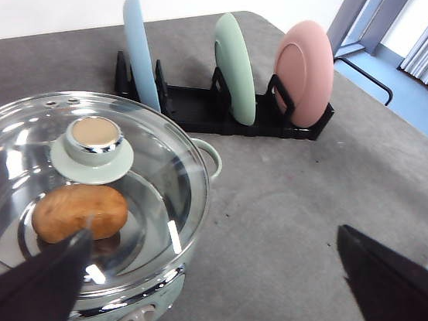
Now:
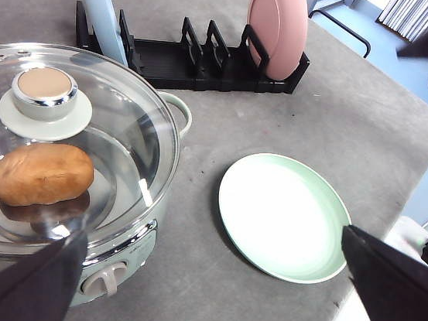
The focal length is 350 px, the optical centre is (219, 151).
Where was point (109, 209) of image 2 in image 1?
[138, 251]
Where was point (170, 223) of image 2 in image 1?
[195, 267]
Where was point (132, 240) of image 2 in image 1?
[161, 284]
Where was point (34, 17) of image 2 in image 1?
[77, 63]
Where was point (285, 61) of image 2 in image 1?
[310, 110]
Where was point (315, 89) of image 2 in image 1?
[339, 136]
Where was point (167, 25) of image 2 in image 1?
[198, 73]
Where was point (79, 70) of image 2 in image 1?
[122, 118]
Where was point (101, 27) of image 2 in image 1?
[139, 75]
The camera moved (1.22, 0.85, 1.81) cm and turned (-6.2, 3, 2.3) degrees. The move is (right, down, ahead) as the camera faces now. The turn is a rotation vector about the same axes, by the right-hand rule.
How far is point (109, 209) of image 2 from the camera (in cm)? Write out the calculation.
Same point in image 1: (138, 251)
Lens distortion: small
Without the rotation = (138, 251) rotated by (6.2, -3, -2.3) degrees = (124, 216)
Shift in x = 124 - 109 = 15 px
Pixels from centre = 124 - 219 = -95 px
Depth = (focal length * move right - pixels from centre * move ahead) / shift = (350 * 1.22 - (-95) * 1.81) / 15 = (427 - (-171.95)) / 15 = 598.95 / 15 = 39.9 cm
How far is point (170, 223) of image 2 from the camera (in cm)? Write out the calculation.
Same point in image 1: (195, 267)
Lens distortion: small
Without the rotation = (195, 267) rotated by (6.2, -3, -2.3) degrees = (181, 228)
Shift in x = 181 - 170 = 11 px
Pixels from centre = 181 - 219 = -38 px
Depth = (focal length * move right - pixels from centre * move ahead) / shift = (350 * 1.22 - (-38) * 1.81) / 11 = (427 - (-68.78)) / 11 = 495.78 / 11 = 45.1 cm
